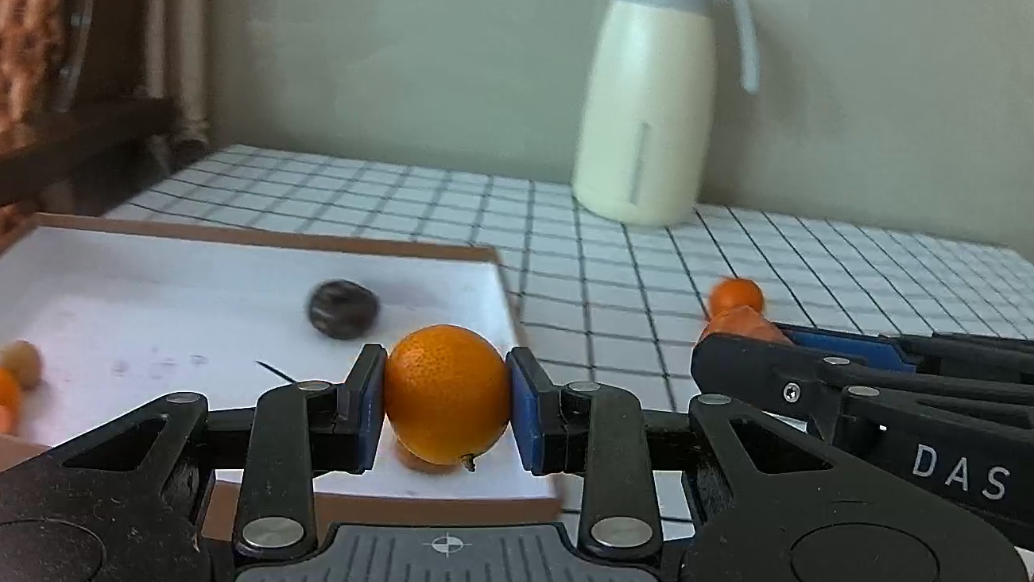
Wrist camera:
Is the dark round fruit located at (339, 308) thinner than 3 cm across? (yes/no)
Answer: No
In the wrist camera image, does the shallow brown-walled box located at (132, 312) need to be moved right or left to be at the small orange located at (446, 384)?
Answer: right
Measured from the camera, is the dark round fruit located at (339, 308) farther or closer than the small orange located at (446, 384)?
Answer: farther
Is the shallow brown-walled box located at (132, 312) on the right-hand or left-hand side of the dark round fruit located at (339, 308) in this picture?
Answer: left
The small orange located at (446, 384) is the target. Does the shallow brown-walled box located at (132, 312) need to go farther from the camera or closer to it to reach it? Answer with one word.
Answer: closer
